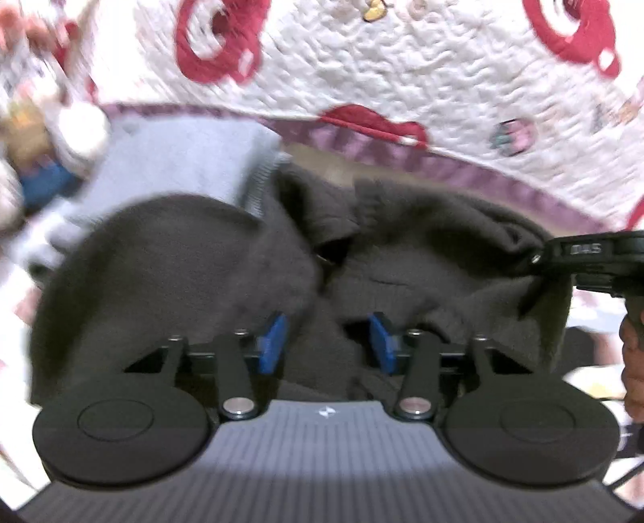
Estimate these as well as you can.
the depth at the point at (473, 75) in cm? 34.1 cm, roughly.
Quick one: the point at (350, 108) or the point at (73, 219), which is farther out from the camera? The point at (350, 108) is the farther one.
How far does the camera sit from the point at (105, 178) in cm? Approximately 24.3 cm.
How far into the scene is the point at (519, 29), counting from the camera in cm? It's about 27.9 cm away.
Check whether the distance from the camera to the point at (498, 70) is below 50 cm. Yes.
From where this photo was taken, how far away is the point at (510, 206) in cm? 43.7 cm, roughly.
